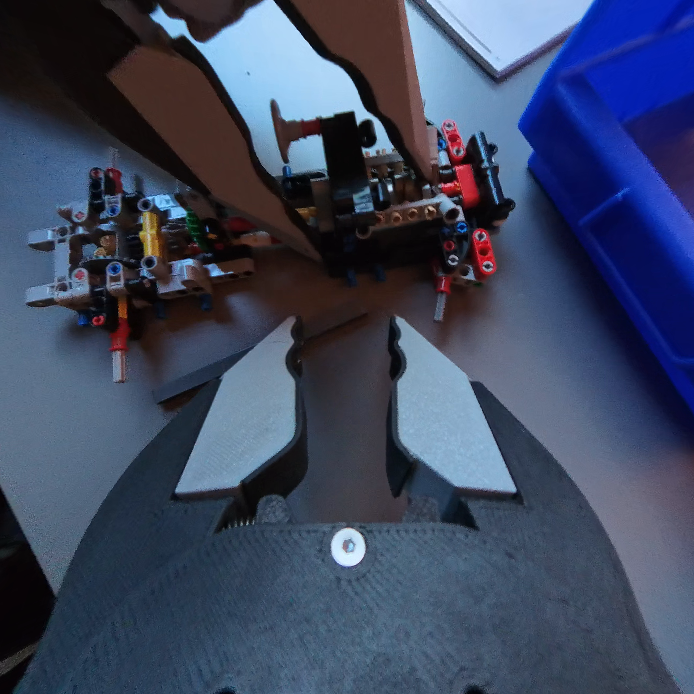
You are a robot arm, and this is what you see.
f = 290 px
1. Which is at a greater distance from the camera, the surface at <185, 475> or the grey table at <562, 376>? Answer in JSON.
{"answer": "grey table at <562, 376>"}
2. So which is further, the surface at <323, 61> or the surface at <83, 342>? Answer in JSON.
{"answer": "surface at <323, 61>"}
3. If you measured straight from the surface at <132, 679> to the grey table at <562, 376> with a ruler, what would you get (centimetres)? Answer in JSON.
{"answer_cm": 18.7}
